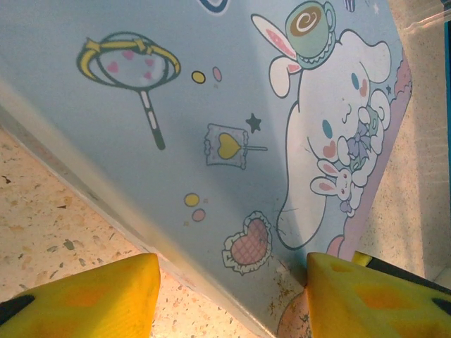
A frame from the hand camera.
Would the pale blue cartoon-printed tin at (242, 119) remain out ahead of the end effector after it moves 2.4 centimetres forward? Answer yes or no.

no

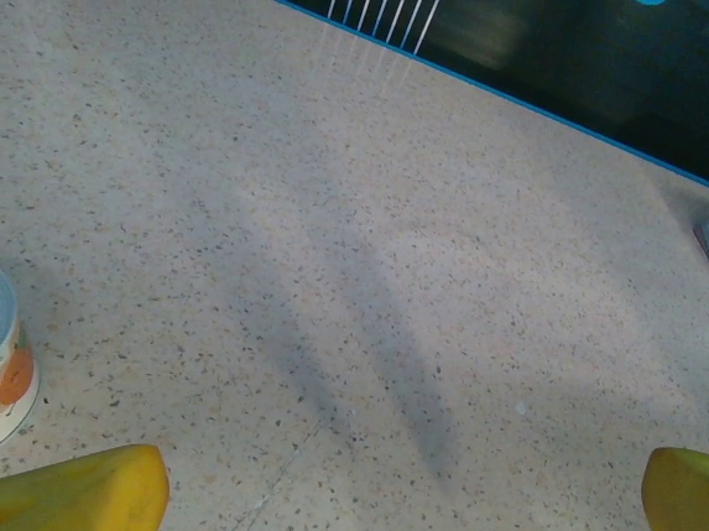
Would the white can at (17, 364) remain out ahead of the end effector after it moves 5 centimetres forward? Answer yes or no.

yes

